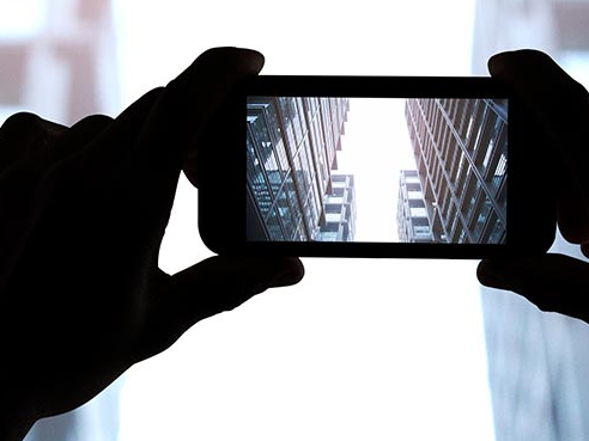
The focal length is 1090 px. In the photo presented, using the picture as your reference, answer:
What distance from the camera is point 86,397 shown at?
164 centimetres

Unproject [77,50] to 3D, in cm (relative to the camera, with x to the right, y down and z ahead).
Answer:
(-328, -255, 1618)

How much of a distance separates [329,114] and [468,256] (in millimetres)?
596

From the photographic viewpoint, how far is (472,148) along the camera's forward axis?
7.44 ft

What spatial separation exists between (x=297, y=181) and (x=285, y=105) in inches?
8.6

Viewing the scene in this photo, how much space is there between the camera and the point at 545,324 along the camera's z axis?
66.3 ft

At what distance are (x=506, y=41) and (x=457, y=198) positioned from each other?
19224 mm

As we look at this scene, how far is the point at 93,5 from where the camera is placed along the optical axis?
16074 millimetres

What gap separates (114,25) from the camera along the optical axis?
17952 mm

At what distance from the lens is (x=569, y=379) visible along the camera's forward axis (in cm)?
1787

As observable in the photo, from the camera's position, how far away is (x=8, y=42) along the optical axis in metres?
13.9

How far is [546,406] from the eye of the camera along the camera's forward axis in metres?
21.5

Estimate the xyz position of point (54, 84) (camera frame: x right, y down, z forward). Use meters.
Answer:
(-3.41, -1.93, 15.22)

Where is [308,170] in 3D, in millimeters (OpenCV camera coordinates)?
(28, -109, 2356)

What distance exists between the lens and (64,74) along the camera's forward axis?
15.7 metres
